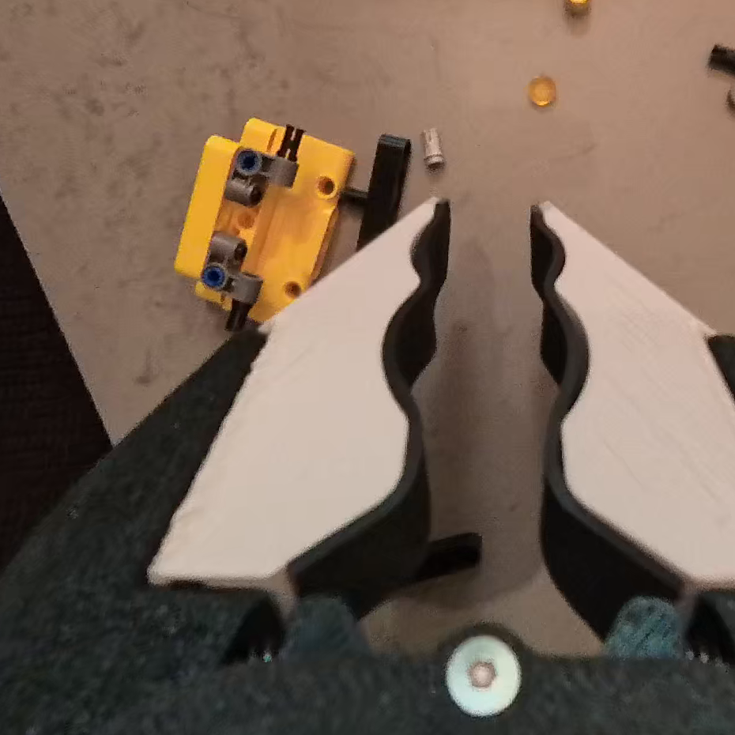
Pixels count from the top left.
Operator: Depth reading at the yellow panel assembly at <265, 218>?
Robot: 18.6 centimetres
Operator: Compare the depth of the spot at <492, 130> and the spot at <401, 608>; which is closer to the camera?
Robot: The spot at <492, 130>
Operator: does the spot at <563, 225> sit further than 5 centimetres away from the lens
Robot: Yes
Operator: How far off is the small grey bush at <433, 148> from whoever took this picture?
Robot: 17.6 centimetres
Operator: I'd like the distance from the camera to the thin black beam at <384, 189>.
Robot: 18.2 centimetres
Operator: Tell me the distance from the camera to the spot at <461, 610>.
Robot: 20.8 centimetres
